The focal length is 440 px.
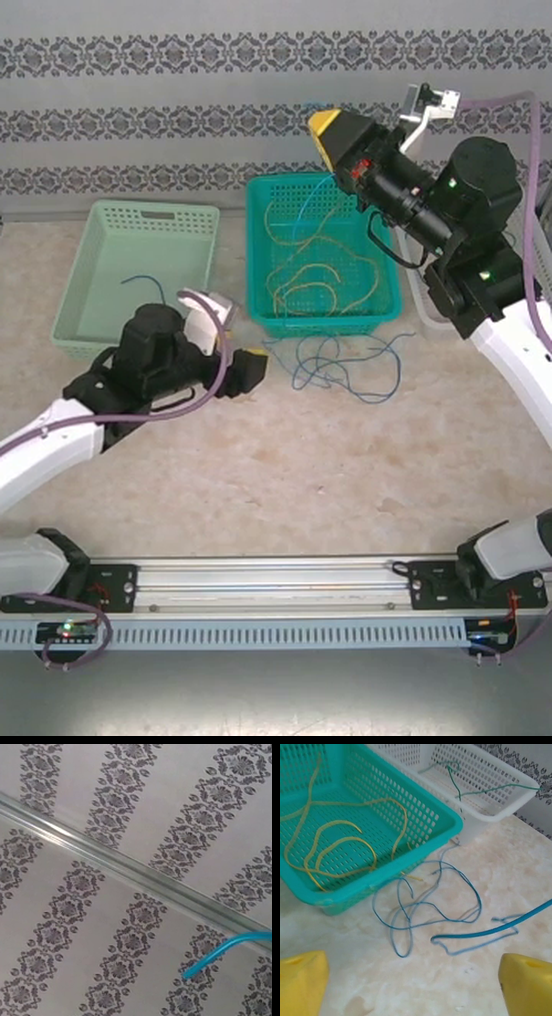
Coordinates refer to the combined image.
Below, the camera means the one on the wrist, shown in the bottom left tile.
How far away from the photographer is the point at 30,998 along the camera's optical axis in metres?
0.721

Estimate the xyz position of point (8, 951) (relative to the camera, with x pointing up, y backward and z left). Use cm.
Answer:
(-12.6, -74.3, 22.6)

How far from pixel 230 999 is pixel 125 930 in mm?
234

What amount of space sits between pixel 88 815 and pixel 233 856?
0.257 metres

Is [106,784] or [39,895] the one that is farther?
[39,895]

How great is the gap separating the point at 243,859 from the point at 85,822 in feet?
0.931

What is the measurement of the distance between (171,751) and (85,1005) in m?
0.434

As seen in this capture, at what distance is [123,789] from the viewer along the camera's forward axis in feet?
2.254

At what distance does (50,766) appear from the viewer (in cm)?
70.9

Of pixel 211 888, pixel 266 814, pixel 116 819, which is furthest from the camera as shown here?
pixel 211 888

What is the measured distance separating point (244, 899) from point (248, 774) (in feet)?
0.958

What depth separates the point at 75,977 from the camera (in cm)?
75.5

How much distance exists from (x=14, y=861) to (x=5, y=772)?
0.161 metres

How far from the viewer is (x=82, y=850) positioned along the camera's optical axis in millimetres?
834

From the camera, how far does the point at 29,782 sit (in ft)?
2.515

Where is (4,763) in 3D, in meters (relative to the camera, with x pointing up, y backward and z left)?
(0.199, -0.749, 0.226)

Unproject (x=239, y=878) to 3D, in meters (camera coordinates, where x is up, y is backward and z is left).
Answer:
(0.001, -0.757, -0.172)

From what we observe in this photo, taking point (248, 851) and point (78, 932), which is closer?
point (248, 851)

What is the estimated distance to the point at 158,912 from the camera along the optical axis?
0.844 metres

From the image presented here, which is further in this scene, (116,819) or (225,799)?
(116,819)

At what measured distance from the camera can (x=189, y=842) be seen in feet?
2.404

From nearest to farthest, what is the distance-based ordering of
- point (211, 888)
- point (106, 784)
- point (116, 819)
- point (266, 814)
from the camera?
point (266, 814), point (106, 784), point (116, 819), point (211, 888)

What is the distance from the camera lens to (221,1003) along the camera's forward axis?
2.642 feet
